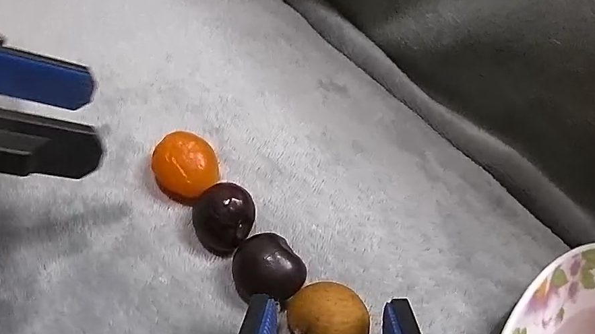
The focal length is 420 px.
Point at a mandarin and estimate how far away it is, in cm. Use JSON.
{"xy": [184, 163], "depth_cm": 14.8}
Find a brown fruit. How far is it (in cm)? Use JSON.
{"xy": [329, 329], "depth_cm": 12.5}
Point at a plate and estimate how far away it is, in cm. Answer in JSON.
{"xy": [552, 318], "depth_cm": 14.0}
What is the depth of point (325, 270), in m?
0.154
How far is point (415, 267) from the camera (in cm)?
16.3
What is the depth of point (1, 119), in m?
0.090
